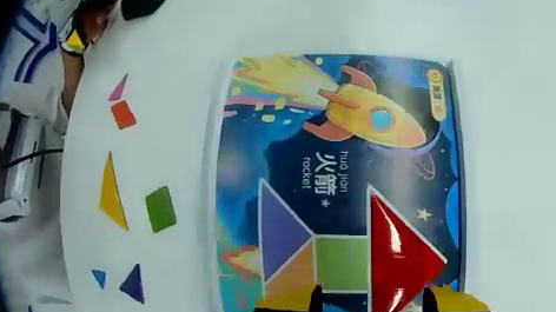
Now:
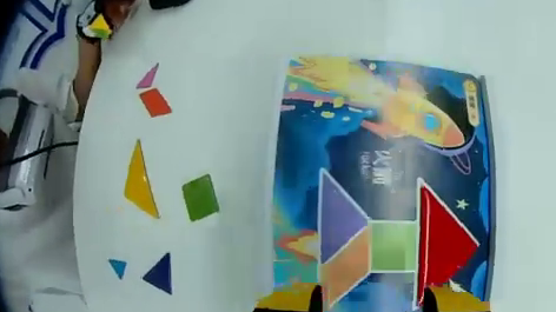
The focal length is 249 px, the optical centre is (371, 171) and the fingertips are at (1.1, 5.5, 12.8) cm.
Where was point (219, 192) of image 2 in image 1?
[175, 204]
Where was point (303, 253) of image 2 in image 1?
[245, 269]
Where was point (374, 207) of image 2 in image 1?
[316, 220]
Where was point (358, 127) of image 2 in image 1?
[300, 130]
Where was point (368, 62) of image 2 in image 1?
[313, 57]
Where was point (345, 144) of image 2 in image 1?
[285, 150]
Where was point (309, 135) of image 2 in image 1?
[249, 142]
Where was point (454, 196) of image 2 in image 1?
[413, 204]
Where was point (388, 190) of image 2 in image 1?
[331, 200]
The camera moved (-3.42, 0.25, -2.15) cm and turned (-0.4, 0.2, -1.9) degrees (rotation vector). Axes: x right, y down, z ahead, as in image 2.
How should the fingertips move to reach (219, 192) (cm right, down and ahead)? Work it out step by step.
Match in image 1: (175, 204)
Lens distortion: too large to triangulate
Depth ≈ 17.1 cm
Right of the camera ≈ -12.0 cm
Down from the camera ≈ 1.7 cm
From the fingertips = (right, down, depth) - fingertips = (-12.0, 1.7, 17.1) - (1.1, 5.5, 12.8) = (-13.1, -3.8, 4.3) cm
Is that point where the fingertips would close? no
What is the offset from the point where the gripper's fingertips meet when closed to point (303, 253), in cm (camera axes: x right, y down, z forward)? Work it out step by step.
Match in image 1: (245, 269)
Lens distortion: too large to triangulate
Depth ≈ 15.1 cm
Right of the camera ≈ -4.4 cm
Down from the camera ≈ 5.3 cm
From the fingertips = (right, down, depth) - fingertips = (-4.4, 5.3, 15.1) - (1.1, 5.5, 12.8) = (-5.5, -0.2, 2.3) cm
Is that point where the fingertips would close? no
